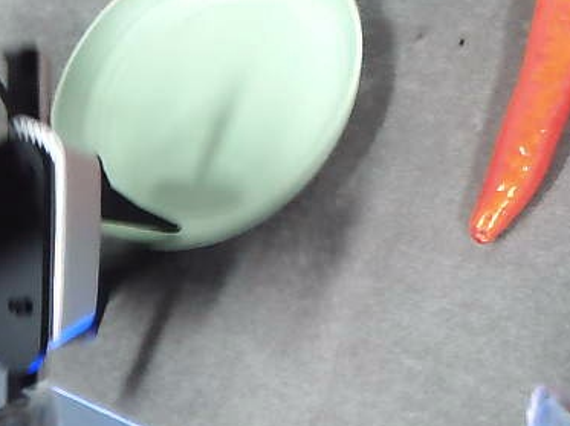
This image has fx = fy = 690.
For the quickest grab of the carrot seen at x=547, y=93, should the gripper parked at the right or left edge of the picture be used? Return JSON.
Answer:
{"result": "right"}
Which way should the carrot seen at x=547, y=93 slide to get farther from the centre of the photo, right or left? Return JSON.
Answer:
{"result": "right"}
